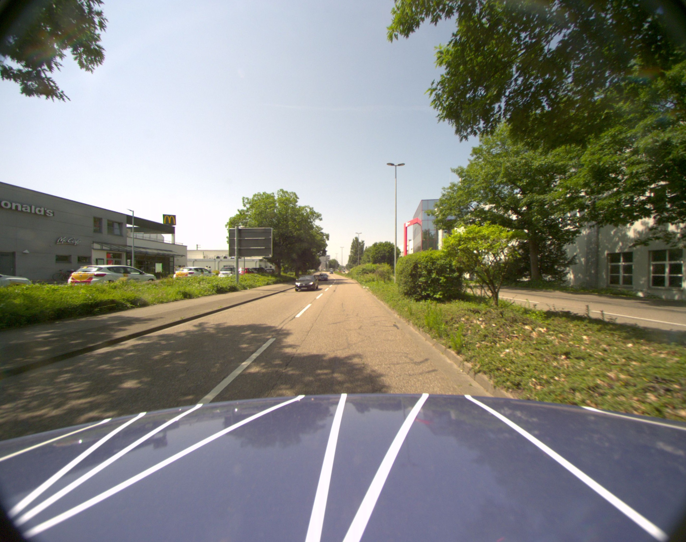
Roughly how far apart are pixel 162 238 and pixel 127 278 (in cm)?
2670

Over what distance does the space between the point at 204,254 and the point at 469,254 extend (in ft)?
253

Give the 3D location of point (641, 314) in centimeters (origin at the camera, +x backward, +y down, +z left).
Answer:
(-972, 166, -1199)

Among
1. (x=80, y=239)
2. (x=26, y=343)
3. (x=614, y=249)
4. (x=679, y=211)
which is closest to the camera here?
(x=26, y=343)

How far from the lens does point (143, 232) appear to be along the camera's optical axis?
1444 inches

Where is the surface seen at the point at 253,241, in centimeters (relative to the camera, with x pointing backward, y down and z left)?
(-1936, -255, 727)

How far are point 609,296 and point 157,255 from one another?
4521cm

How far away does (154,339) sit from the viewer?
6.43 meters

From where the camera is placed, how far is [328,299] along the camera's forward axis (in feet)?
48.6

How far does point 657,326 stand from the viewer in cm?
734

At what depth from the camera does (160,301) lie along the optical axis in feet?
36.1

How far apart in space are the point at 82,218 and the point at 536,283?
43529 mm

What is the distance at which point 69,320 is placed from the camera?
290 inches

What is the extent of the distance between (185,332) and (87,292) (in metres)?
5.22

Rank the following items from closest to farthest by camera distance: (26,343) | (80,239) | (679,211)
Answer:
(26,343) < (679,211) < (80,239)

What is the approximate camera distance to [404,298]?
32.3 feet

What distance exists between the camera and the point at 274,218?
100 ft

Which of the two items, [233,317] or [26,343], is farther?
[233,317]

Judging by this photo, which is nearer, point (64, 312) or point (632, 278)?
point (64, 312)

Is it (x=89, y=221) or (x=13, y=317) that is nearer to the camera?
(x=13, y=317)

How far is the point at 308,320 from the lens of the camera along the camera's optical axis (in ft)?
27.8

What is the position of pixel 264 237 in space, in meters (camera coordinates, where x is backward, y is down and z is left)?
(-19.24, -2.91, 6.36)

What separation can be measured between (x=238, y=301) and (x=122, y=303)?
4863 millimetres
